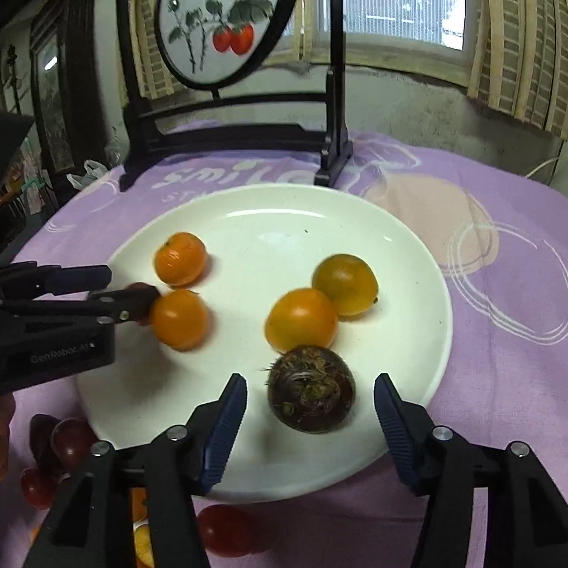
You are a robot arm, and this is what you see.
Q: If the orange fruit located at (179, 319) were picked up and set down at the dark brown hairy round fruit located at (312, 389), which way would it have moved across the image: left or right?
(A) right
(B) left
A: A
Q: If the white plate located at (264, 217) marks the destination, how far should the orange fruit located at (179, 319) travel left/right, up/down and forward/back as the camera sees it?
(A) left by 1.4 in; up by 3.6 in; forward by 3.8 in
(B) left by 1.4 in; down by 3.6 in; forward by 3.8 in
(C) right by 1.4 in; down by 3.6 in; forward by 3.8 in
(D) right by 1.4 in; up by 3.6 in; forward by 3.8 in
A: D
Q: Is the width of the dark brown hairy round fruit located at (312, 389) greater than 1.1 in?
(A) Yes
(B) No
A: A
